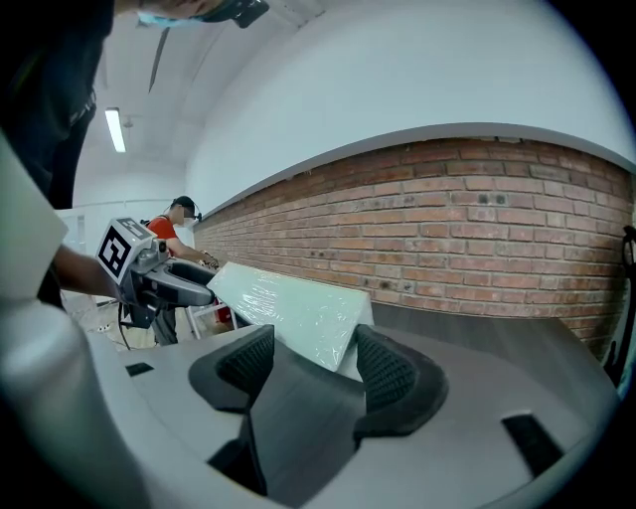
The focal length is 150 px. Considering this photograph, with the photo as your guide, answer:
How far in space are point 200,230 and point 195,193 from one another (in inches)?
28.56

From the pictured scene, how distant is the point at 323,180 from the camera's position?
0.75m

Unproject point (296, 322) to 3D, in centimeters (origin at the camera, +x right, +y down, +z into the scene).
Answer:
(-1.4, 5.0, 10.0)

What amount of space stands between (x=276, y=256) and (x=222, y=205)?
34.52 inches

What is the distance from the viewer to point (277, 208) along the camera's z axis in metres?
0.99

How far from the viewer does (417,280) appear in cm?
54.5

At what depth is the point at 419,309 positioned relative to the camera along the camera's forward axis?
1.779 ft

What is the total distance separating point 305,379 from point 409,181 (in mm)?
745

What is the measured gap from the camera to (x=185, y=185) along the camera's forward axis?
2.75m

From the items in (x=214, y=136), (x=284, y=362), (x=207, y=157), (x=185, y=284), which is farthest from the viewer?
(x=207, y=157)

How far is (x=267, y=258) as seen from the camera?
1.13 meters

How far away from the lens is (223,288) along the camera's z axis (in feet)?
0.55

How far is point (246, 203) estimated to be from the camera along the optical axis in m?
1.23

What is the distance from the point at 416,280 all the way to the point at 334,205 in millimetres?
516

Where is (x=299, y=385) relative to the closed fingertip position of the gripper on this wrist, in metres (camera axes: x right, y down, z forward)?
(-0.032, 0.259, 0.175)

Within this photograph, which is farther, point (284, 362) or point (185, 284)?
point (284, 362)

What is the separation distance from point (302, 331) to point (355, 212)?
65.6cm

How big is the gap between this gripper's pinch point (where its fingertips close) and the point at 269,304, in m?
0.03

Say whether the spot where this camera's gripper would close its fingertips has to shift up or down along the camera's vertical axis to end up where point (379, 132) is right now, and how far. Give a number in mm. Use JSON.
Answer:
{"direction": "up", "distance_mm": 476}

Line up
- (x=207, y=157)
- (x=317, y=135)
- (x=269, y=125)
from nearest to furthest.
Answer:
1. (x=317, y=135)
2. (x=269, y=125)
3. (x=207, y=157)

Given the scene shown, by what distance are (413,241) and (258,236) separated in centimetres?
106.6

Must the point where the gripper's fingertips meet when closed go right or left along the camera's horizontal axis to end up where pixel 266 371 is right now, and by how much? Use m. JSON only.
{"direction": "left", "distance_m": 0.023}

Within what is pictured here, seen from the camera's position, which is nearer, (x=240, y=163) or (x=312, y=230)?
(x=312, y=230)

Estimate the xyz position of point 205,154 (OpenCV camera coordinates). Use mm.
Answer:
(-1571, -1372, 1612)

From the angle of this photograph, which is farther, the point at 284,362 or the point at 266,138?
the point at 266,138

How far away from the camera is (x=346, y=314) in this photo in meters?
0.10

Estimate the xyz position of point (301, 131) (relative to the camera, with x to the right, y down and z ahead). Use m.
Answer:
(-0.073, -0.589, 0.622)
